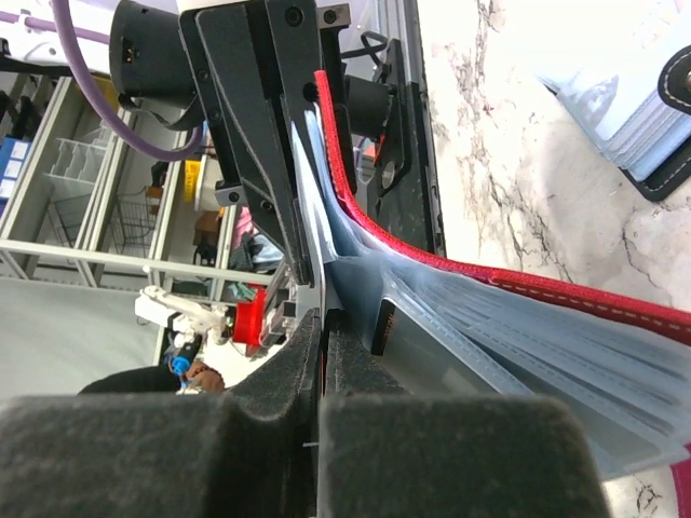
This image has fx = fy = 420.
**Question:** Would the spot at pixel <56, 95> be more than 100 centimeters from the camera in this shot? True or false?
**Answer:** true

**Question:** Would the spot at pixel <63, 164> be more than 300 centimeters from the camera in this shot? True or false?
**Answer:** false

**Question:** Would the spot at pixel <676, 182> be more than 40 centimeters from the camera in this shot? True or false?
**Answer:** false

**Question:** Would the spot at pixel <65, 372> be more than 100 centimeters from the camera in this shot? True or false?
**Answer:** true

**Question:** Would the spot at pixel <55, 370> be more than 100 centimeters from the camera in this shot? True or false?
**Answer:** true

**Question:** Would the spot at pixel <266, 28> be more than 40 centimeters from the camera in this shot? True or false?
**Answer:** false

